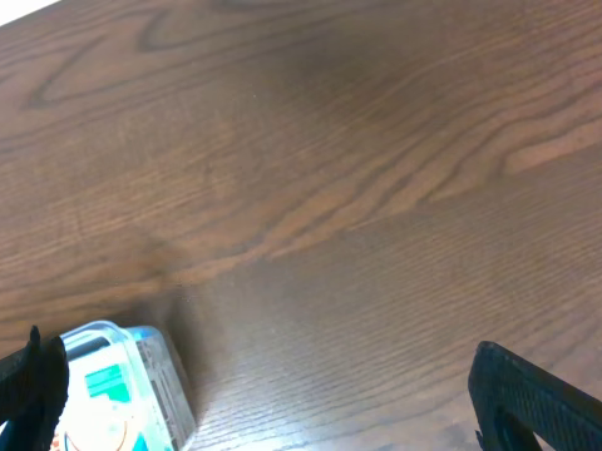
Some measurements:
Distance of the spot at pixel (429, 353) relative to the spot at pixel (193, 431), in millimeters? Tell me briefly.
Somewhere around 215 mm.
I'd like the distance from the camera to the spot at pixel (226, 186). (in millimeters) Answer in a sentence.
Its depth is about 382 mm.
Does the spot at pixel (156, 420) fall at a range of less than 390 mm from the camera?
Yes.
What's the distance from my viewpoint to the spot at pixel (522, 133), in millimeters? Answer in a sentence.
The spot at pixel (522, 133) sits about 373 mm away.
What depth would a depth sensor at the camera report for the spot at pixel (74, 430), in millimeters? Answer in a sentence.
The depth is 326 mm.
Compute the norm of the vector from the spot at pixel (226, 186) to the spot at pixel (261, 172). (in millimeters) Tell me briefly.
Just about 36 mm.
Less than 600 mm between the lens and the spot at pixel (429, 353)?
Yes.
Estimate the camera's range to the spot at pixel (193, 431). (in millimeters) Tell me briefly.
About 351 mm from the camera.
